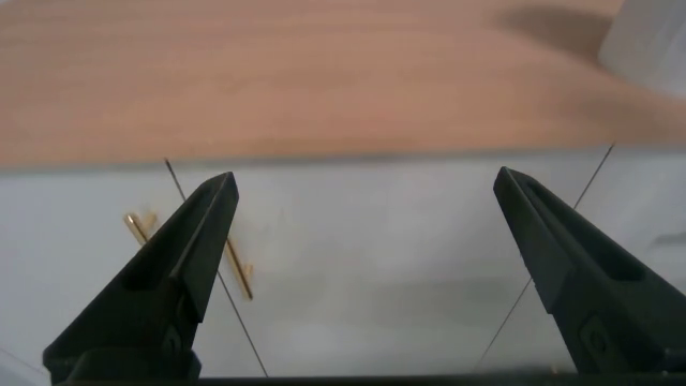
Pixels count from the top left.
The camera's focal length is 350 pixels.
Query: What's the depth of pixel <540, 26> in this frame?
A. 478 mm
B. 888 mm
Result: A. 478 mm
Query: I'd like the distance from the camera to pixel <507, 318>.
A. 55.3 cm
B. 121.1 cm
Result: A. 55.3 cm
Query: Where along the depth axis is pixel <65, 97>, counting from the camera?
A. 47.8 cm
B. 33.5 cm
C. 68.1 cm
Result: B. 33.5 cm
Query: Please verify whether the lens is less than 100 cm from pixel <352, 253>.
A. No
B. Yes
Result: B. Yes
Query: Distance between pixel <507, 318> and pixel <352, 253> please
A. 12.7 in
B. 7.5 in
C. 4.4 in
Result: A. 12.7 in
